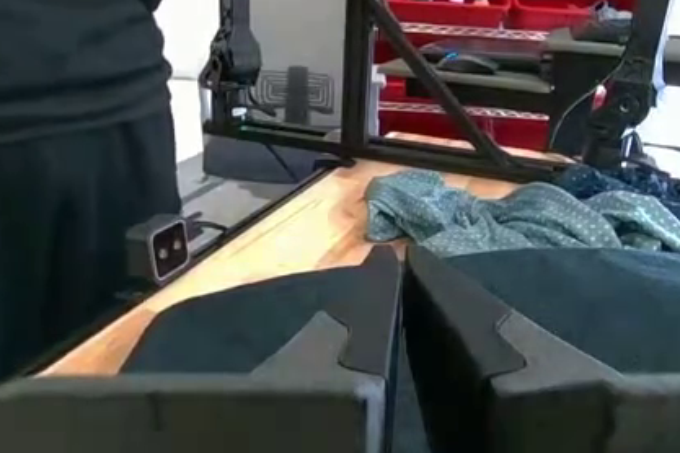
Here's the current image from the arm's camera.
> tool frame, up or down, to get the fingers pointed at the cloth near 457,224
down
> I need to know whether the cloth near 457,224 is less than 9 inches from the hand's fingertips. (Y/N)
N
